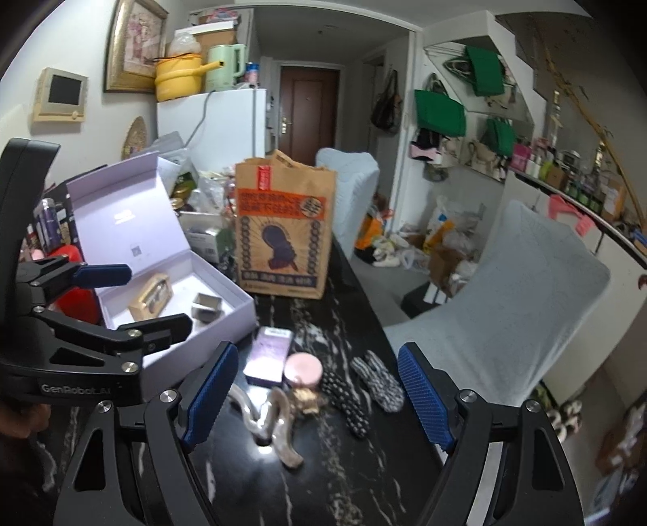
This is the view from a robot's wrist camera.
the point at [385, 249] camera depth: 200.4cm
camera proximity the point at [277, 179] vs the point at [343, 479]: The point at [343, 479]
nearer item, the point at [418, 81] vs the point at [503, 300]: The point at [503, 300]
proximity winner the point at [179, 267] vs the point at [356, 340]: The point at [356, 340]
